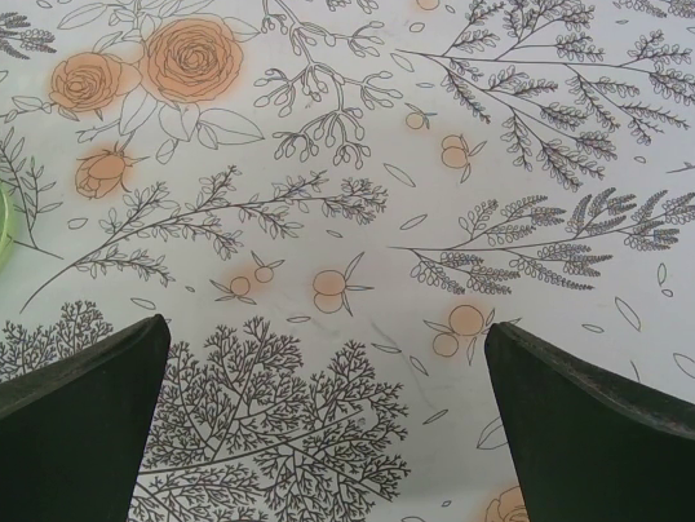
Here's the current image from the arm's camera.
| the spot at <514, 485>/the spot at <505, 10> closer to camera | the spot at <514, 485> |
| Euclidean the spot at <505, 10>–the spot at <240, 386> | 17.8 cm |
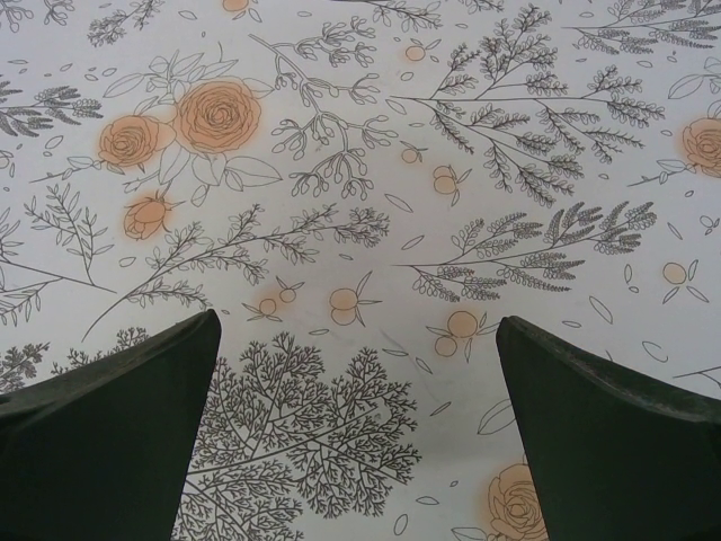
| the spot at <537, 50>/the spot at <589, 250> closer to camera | the spot at <589, 250> |
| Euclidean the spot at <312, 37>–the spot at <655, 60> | 16.3 cm |
